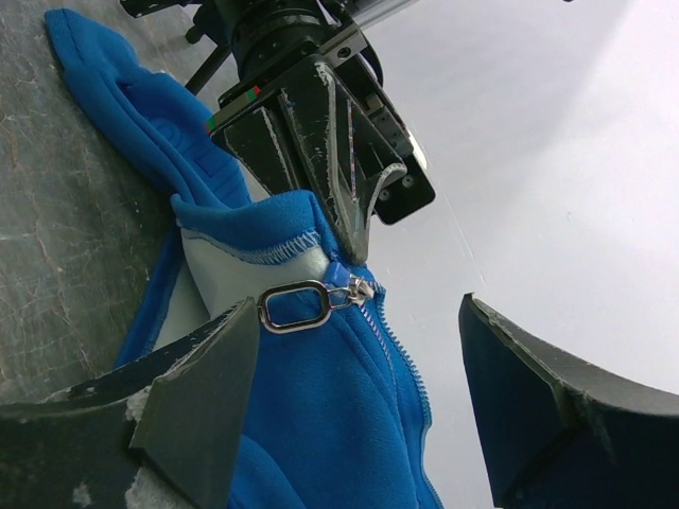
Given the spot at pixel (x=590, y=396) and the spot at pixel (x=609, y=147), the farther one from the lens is the spot at pixel (x=609, y=147).
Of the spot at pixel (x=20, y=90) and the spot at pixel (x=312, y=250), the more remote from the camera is the spot at pixel (x=20, y=90).
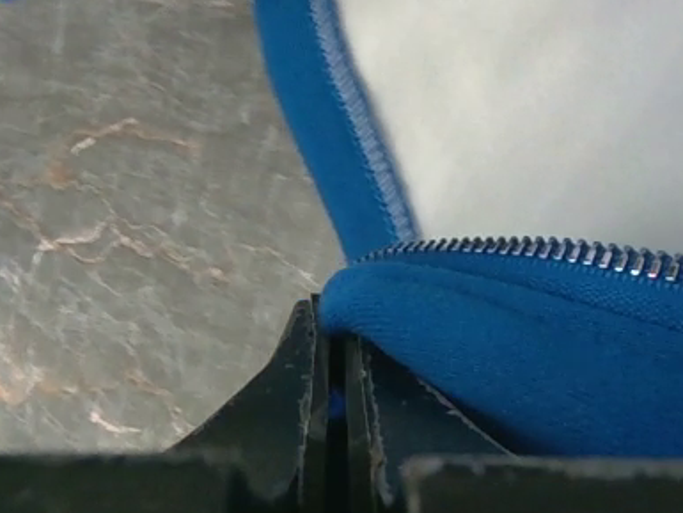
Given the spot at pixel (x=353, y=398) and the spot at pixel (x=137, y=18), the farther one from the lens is the spot at pixel (x=137, y=18).
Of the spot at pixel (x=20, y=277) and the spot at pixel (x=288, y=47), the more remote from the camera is the spot at pixel (x=20, y=277).
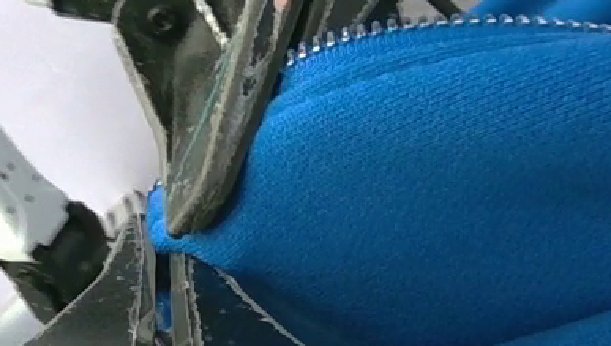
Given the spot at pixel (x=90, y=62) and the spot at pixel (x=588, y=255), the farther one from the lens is the spot at pixel (x=90, y=62).
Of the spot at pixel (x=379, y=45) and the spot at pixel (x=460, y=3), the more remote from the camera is the spot at pixel (x=460, y=3).
